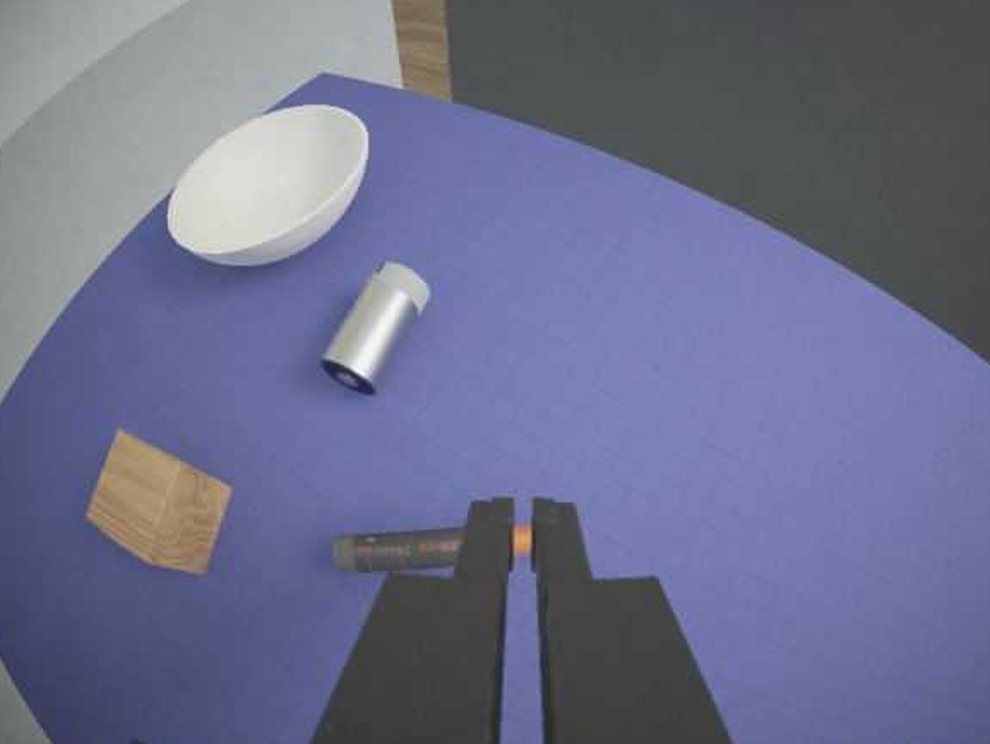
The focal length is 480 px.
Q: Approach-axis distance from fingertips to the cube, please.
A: about 0.6 inches
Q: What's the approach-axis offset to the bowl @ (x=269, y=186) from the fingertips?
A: about 7.3 inches
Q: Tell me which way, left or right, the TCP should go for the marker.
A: left
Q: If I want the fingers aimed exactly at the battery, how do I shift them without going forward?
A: 2.7 inches left / 2.1 inches up
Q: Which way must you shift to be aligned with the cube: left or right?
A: left
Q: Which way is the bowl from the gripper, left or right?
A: left
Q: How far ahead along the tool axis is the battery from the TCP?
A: about 3.5 inches
